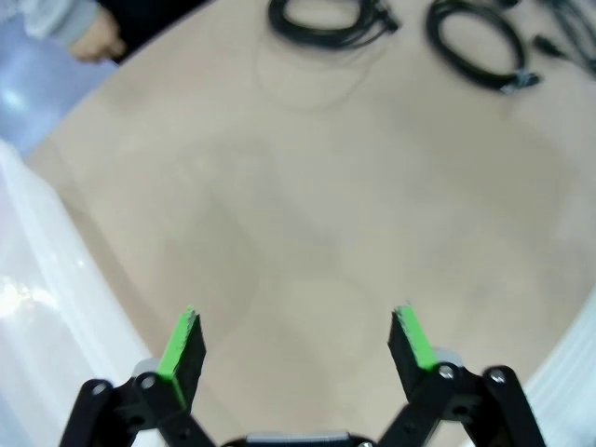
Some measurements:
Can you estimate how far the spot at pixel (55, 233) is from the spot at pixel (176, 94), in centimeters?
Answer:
Approximately 19.7 cm.
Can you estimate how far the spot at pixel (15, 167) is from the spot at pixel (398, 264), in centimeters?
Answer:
Approximately 35.9 cm.
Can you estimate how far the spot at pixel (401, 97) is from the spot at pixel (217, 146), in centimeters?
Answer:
Approximately 20.0 cm.
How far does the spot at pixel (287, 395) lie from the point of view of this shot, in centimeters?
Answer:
Approximately 28.8 cm.
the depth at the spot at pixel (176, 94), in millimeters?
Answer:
Approximately 340 mm.
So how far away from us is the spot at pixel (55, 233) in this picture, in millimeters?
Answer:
Approximately 242 mm.
